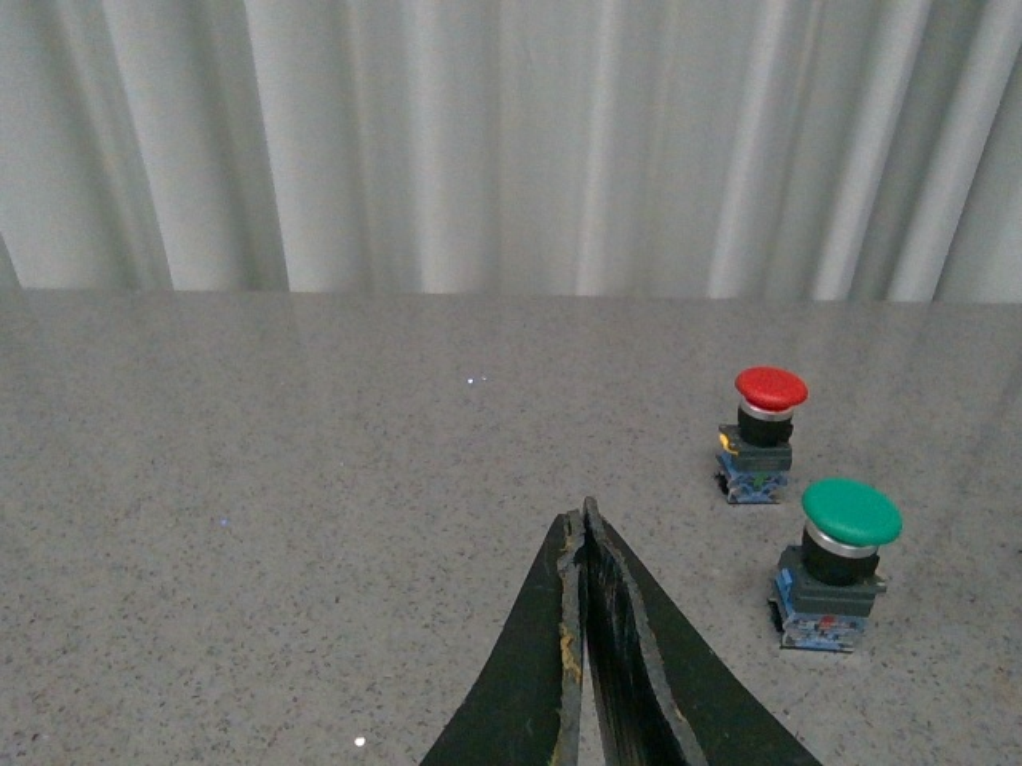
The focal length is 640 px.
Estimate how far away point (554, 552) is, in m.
0.086
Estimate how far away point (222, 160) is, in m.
0.642
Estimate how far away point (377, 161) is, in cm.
63.9
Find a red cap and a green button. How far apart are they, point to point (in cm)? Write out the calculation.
Red cap: pixel (772, 390), depth ≈ 34.8 cm
Green button: pixel (847, 509), depth ≈ 26.2 cm
Offset in the image plane ≈ 5.0 cm
Depth offset = 34.8 − 26.2 = 8.6 cm
Distance = √(offset in the image plane² + depth offset²) = √(5.0² + 8.6²) = 9.9 cm
